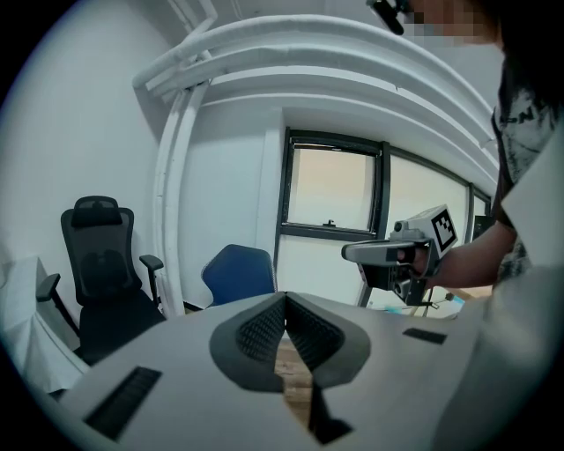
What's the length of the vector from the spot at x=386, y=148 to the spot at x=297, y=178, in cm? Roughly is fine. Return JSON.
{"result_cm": 89}
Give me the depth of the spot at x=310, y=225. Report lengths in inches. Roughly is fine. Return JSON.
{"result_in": 45}
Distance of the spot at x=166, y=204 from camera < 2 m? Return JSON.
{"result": true}
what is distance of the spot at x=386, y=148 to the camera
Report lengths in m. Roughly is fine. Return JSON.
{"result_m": 0.93}
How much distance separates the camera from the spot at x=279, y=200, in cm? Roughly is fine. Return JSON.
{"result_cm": 111}
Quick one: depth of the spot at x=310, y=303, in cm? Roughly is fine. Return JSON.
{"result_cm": 9}
